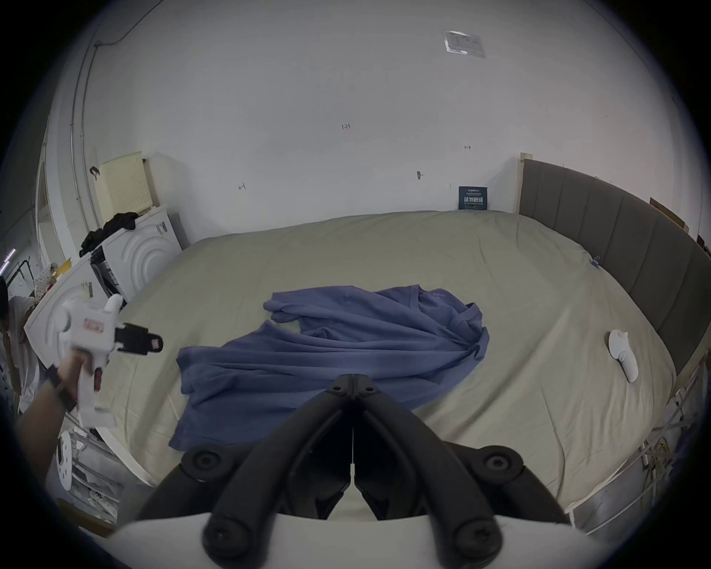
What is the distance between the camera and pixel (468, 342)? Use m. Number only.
0.312
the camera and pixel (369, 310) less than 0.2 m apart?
Nope
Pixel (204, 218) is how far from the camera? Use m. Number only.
1.137
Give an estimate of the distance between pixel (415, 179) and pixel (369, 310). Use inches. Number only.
33.8
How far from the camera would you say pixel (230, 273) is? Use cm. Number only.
65.9
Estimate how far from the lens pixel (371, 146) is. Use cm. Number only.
88.4
